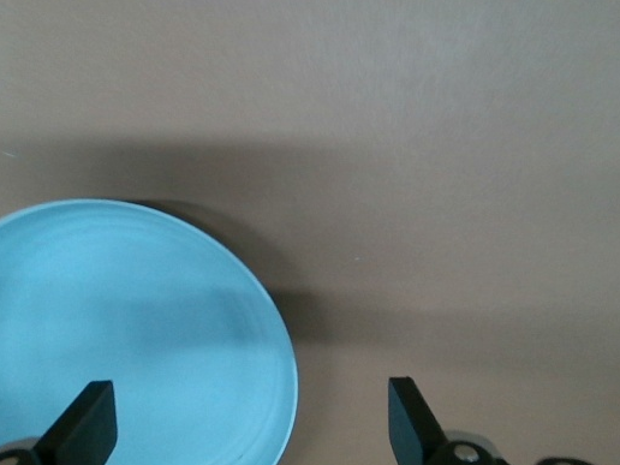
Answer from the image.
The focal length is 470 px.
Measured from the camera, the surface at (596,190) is 24.0 cm away.
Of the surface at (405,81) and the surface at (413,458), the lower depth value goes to the surface at (413,458).
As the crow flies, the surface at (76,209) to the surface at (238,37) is 12.0 cm.
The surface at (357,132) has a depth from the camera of 23.1 cm.
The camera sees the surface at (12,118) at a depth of 22.6 cm.
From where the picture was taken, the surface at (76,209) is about 23.2 cm away.
